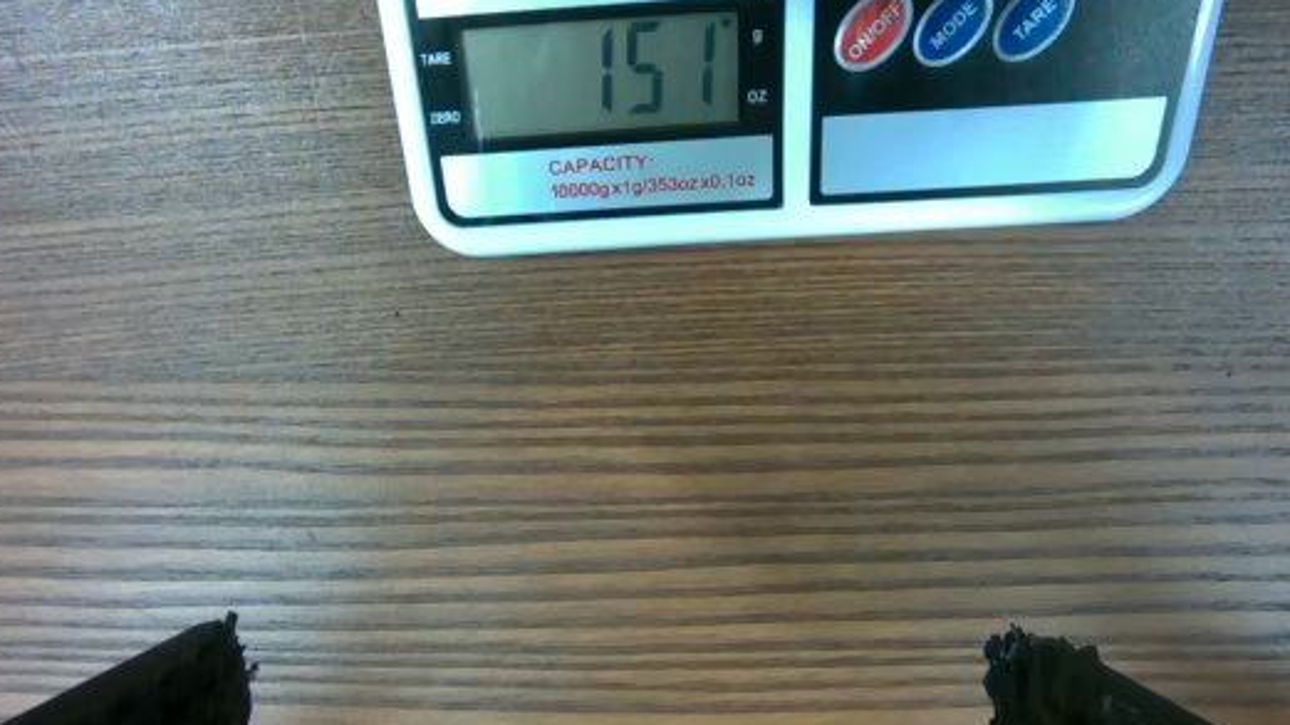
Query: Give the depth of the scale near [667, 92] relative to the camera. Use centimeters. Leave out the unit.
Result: 15.1
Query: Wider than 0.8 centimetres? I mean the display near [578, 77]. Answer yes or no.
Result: yes
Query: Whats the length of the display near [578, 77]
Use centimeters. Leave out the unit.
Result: 5.0
